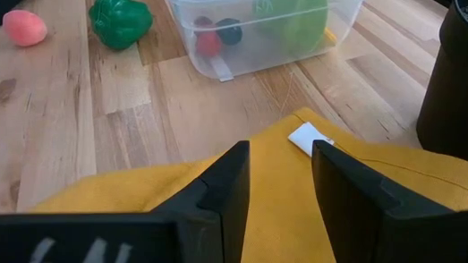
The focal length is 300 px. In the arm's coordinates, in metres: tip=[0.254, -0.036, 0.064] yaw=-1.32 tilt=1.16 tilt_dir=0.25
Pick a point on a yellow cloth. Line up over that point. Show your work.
Yellow cloth: at (285, 234)
Going straight down, the gripper lands at: (273, 234)
Gap right in the image ≈ 0.007 m
Gap up in the image ≈ 0.000 m
Image right, in the arm's axes = (cos(yaw), sin(yaw)) = (cos(-1.32), sin(-1.32)) = (0.248, -0.969)
Image up, in the arm's axes = (-sin(yaw), cos(yaw)) = (0.969, 0.248)
Move = gap right * image right + gap up * image up = 0.007 * (0.248, -0.969) + 0.000 * (0.969, 0.248) = (0.002, -0.007) m
Target = tip + move = (0.254, -0.036) + (0.002, -0.007) = (0.256, -0.043) m
Length of the move = sqrt(0.002^2 + (-0.007)^2) = 0.007 m
Lined up before the move (within 0.02 m)? 0.007 < 0.02, so yes
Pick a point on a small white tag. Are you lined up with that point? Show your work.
Small white tag: at (306, 133)
Going straight down, the gripper lands at: (273, 234)
Gap right in the image ≈ 0.024 m
Gap up in the image ≈ 0.061 m
Image right, in the arm's axes = (cos(yaw), sin(yaw)) = (cos(-1.32), sin(-1.32)) = (0.248, -0.969)
Image up, in the arm's axes = (-sin(yaw), cos(yaw)) = (0.969, 0.248)
Move = gap right * image right + gap up * image up = 0.024 * (0.248, -0.969) + 0.061 * (0.969, 0.248) = (0.065, -0.008) m
Target = tip + move = (0.254, -0.036) + (0.065, -0.008) = (0.319, -0.044) m
Length of the move = sqrt(0.065^2 + (-0.008)^2) = 0.065 m
Lined up (within 0.02 m)? 0.065 >= 0.02, so no
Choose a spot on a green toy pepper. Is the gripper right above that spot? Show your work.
Green toy pepper: at (121, 16)
Going straight down, the gripper lands at: (273, 234)
Gap right in the image ≈ -0.128 m
Gap up in the image ≈ 0.171 m
Image right, in the arm's axes = (cos(yaw), sin(yaw)) = (cos(-1.32), sin(-1.32)) = (0.248, -0.969)
Image up, in the arm's axes = (-sin(yaw), cos(yaw)) = (0.969, 0.248)
Move = gap right * image right + gap up * image up = -0.128 * (0.248, -0.969) + 0.171 * (0.969, 0.248) = (0.134, 0.166) m
Target = tip + move = (0.254, -0.036) + (0.134, 0.166) = (0.388, 0.130) m
Length of the move = sqrt(0.134^2 + 0.166^2) = 0.213 m
Lined up (within 0.02 m)? 0.213 >= 0.02, so no
